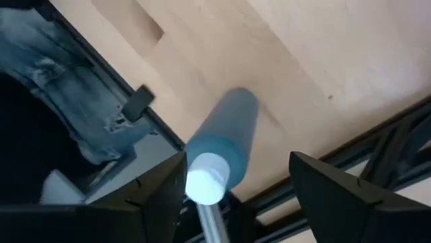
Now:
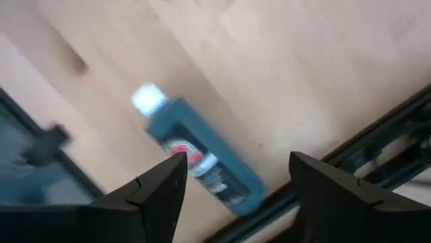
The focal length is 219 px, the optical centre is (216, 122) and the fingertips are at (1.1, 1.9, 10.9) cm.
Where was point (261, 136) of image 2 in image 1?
[331, 88]
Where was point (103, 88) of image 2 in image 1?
[178, 52]
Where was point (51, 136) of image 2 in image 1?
[139, 98]
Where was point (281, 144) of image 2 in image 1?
[354, 95]
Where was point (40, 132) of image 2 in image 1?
[132, 93]
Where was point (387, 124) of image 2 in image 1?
out of view
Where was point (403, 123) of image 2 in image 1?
out of view
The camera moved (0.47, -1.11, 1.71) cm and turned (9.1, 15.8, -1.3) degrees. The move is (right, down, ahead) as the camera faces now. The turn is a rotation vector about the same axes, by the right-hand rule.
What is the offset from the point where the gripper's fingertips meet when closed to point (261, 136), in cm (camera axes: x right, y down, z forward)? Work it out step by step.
Same point in image 1: (331, 88)
Lens distortion: small
Without the rotation = (331, 88) rotated by (-9.1, -15.8, 1.3) degrees = (262, 126)
Disparity in y = 126 − 136 = -10 px
Pixels from centre = 126 − 122 = 4 px
Depth = (focal length × move down − pixels from centre × move ahead) ÷ disparity = (219 × (-1.11) − 4 × 1.71) ÷ (-10) = (-243.09 − 6.84) ÷ (-10) = -249.93 ÷ (-10) = 25.0 cm
Right of the camera = (x − centre x) × depth ÷ focal length = (261 − 216) × 25.0 ÷ 219 = 5.1 cm
Down from the camera = (y − centre y) × depth ÷ focal length = (136 − 122) × 25.0 ÷ 219 = 1.6 cm
Offset = (right, down, depth) − fingertips = (5.1, 1.6, 25.0) − (1.1, 1.9, 10.9) = (4.0, -0.3, 14.1) cm
Would closing now pinch that exact spot? no
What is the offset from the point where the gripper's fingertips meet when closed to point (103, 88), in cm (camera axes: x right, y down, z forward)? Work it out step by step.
Same point in image 1: (178, 52)
Lens distortion: small
Without the rotation = (178, 52) rotated by (-9.1, -15.8, 1.3) degrees = (115, 83)
Disparity in x = 115 − 103 = 12 px
Pixels from centre = 115 − 216 = -101 px
Depth = (focal length × move right − pixels from centre × move ahead) ÷ disparity = (219 × 0.47 − (-101) × 1.71) ÷ 12 = (102.93 − (-172.71)) ÷ 12 = 275.64 ÷ 12 = 23.0 cm
Right of the camera ≈ -12.0 cm
Down from the camera ≈ -3.7 cm
Offset = (right, down, depth) − fingertips = (-12.0, -3.7, 23.0) − (1.1, 1.9, 10.9) = (-13.1, -5.6, 12.1) cm
Would closing now pinch that exact spot? no
